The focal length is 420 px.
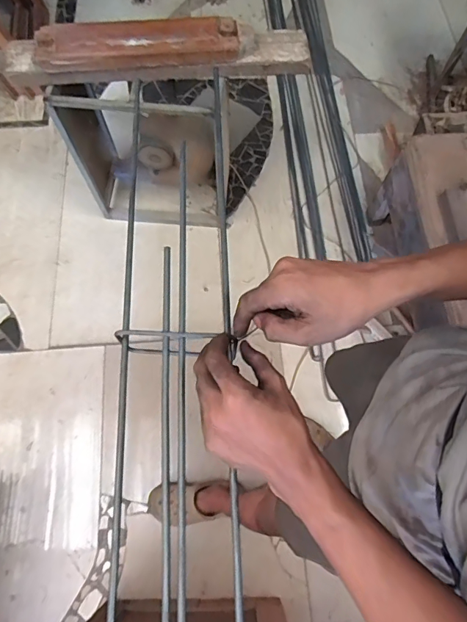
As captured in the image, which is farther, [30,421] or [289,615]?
[30,421]

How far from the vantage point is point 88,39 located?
3.325ft

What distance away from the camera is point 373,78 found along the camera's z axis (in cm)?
188.9

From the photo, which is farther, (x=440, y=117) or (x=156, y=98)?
(x=156, y=98)

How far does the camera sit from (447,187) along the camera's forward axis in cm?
121.7

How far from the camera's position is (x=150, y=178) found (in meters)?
1.63

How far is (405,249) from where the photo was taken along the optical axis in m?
1.21

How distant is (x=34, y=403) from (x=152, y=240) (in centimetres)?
69.9

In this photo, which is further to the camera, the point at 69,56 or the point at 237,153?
the point at 237,153

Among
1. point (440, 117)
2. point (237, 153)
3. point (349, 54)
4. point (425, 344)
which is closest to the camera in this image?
point (425, 344)

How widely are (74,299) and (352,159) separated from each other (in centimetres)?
124.8

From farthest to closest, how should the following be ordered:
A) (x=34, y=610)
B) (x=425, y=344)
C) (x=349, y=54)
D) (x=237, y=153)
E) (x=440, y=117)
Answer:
1. (x=349, y=54)
2. (x=237, y=153)
3. (x=440, y=117)
4. (x=34, y=610)
5. (x=425, y=344)

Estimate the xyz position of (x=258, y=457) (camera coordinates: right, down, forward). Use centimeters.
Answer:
(2.2, 12.0, 35.9)

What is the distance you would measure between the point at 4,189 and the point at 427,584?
189.4 cm

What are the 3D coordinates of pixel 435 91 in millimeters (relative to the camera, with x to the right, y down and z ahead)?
(883, -962, 1762)

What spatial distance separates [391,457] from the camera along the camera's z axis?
47.4cm

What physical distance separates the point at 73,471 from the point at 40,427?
180 millimetres

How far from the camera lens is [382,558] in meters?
0.32

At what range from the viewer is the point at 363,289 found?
1.103 feet

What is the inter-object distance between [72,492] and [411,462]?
1.23 meters

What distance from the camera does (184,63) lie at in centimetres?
104.1

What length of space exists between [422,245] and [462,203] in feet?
0.52

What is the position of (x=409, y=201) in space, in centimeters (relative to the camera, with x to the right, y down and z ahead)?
(55.4, -34.6, 129.1)
